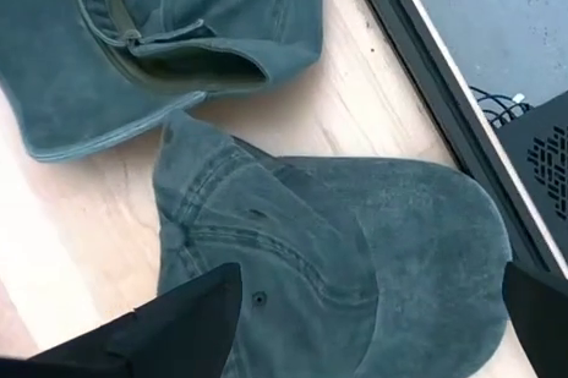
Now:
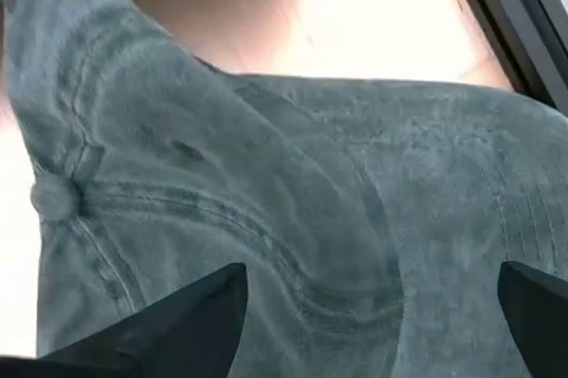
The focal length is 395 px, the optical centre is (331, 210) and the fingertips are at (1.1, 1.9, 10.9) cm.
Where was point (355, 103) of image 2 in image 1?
[352, 177]
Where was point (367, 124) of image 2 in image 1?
[359, 192]
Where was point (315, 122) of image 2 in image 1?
[328, 191]
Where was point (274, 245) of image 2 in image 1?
[305, 264]
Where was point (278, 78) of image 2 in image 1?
[305, 159]
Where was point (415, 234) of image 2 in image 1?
[385, 257]
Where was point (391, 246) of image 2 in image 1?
[371, 264]
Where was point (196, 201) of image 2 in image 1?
[256, 236]
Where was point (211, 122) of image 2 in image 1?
[276, 204]
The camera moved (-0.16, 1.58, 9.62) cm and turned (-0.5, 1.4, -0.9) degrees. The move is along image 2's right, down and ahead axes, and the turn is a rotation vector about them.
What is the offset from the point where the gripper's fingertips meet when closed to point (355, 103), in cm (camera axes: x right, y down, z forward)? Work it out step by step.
In image 1: (352, 177)
Lens distortion: small
Corrected for the turn = (352, 177) rotated by (0.5, -1.4, 0.9) degrees = (343, 174)
Parallax in y = 174 - 103 = 71 px
Pixels from centre = 174 - 210 = -36 px
Depth = (focal length * move down - pixels from centre * move ahead) / parallax = (395 * 1.58 - (-36) * 9.62) / 71 = (624.1 - (-346.32)) / 71 = 970.42 / 71 = 13.7 cm
Right of the camera = (x - centre x) * depth / focal length = (355 - 331) * 13.7 / 395 = 0.8 cm
Down from the camera = (y - centre y) * depth / focal length = (103 - 210) * 13.7 / 395 = -3.7 cm
Offset = (right, down, depth) - fingertips = (0.8, -3.7, 13.7) - (1.1, 1.9, 10.9) = (-0.3, -5.6, 2.8) cm
Would the fingertips close on that exact spot? no
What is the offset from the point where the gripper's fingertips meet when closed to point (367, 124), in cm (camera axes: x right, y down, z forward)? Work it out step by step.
In image 1: (359, 192)
Lens distortion: small
Corrected for the turn = (359, 192) rotated by (0.5, -1.4, 0.9) degrees = (350, 189)
Parallax in y = 189 - 124 = 65 px
Pixels from centre = 189 - 210 = -21 px
Depth = (focal length * move down - pixels from centre * move ahead) / parallax = (395 * 1.58 - (-21) * 9.62) / 65 = (624.1 - (-202.02)) / 65 = 826.12 / 65 = 12.7 cm
Right of the camera = (x - centre x) * depth / focal length = (367 - 331) * 12.7 / 395 = 1.2 cm
Down from the camera = (y - centre y) * depth / focal length = (124 - 210) * 12.7 / 395 = -2.8 cm
Offset = (right, down, depth) - fingertips = (1.2, -2.8, 12.7) - (1.1, 1.9, 10.9) = (0.1, -4.7, 1.8) cm
Would the fingertips close on that exact spot? no
